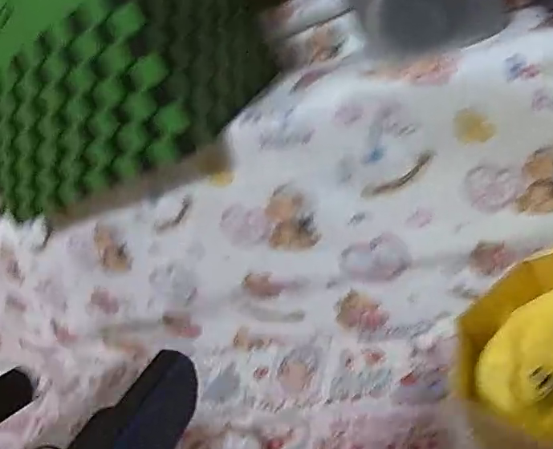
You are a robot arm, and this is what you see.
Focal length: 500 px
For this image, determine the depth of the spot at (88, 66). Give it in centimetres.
22.4 cm
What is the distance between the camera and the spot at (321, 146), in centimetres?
23.3 cm
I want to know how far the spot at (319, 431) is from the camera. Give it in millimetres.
234 mm
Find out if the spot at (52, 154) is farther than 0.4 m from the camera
Nope
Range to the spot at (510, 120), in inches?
7.6 in
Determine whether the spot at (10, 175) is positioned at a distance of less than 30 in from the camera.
Yep
